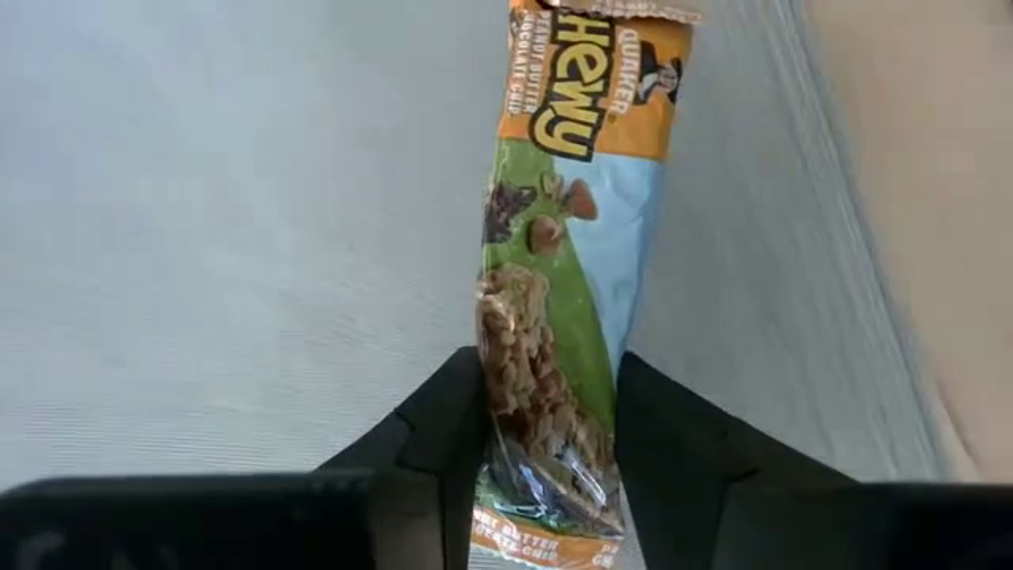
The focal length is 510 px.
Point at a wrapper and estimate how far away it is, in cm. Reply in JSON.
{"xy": [599, 56], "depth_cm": 9.5}
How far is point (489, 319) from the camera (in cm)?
9.7
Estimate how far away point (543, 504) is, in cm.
9.9
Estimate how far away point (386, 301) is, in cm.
13.8
